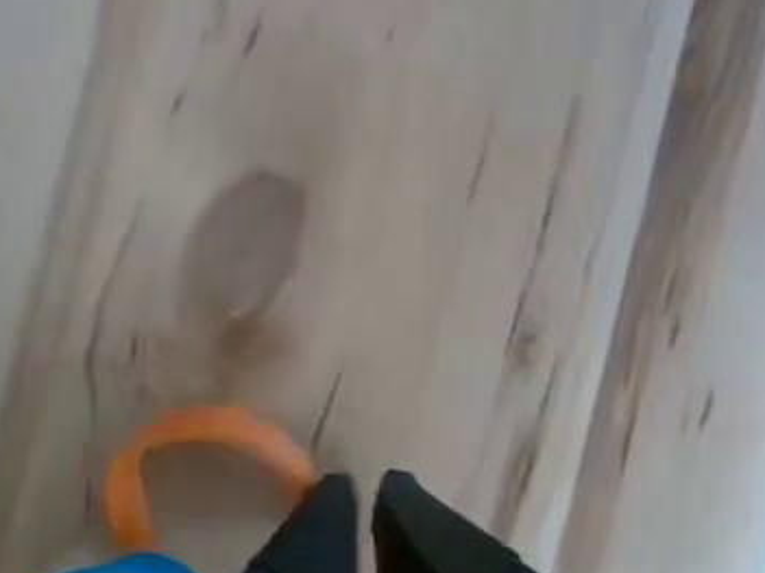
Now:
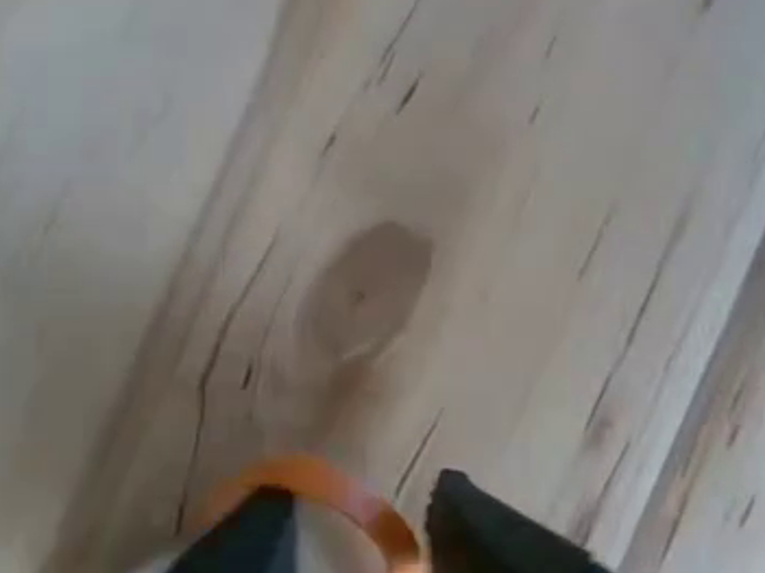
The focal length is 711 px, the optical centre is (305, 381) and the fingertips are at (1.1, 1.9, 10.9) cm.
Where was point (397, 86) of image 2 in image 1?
[237, 32]
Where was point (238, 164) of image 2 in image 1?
[87, 139]
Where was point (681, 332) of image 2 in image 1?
[594, 232]
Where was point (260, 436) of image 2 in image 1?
[157, 407]
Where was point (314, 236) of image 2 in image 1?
[178, 198]
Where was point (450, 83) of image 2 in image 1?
[292, 22]
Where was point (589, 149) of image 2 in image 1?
[456, 62]
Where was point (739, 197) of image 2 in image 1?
[630, 90]
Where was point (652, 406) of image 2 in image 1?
[579, 312]
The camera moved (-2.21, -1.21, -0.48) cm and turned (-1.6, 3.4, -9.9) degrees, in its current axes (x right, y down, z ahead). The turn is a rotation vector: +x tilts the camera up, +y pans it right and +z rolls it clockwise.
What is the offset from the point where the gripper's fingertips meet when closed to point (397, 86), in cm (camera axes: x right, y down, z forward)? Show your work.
Same point in image 1: (237, 32)
Lens distortion: small
Corrected for the turn = (237, 32) rotated by (1.6, -3.4, 9.9) degrees = (257, -5)
Parallax in x = 257 - 397 = -140 px
Pixels from centre = 257 - 305 = -48 px
Depth = (focal length * move right - pixels from centre * move ahead) / parallax = (711 * (-2.21) - (-48) * (-0.48)) / (-140) = (-1571.31 - 23.04) / (-140) = -1594.35 / (-140) = 11.4 cm
Right of the camera = (x - centre x) * depth / focal length = (397 - 305) * 11.4 / 711 = 1.5 cm
Down from the camera = (y - centre y) * depth / focal length = (86 - 381) * 11.4 / 711 = -4.7 cm
From the fingertips = (right, down, depth) - fingertips = (1.5, -4.7, 11.4) - (1.1, 1.9, 10.9) = (0.4, -6.6, 0.5) cm
If I closed now, would that point be between the fingertips? no
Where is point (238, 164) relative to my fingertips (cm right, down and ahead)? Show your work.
Same point in image 1: (87, 139)
Lens distortion: small
Corrected for the turn = (87, 139) rotated by (1.6, -3.4, 9.9) degrees = (86, 73)
Parallax in x = 86 - 238 = -152 px
Pixels from centre = 86 - 305 = -219 px
Depth = (focal length * move right - pixels from centre * move ahead) / parallax = (711 * (-2.21) - (-219) * (-0.48)) / (-152) = (-1571.31 - 105.12) / (-152) = -1676.43 / (-152) = 11.0 cm
Right of the camera = (x - centre x) * depth / focal length = (238 - 305) * 11.0 / 711 = -1.0 cm
Down from the camera = (y - centre y) * depth / focal length = (164 - 381) * 11.0 / 711 = -3.4 cm
From the fingertips = (right, down, depth) - fingertips = (-1.0, -3.4, 11.0) - (1.1, 1.9, 10.9) = (-2.1, -5.3, 0.1) cm
If I closed now, would that point be between the fingertips? no
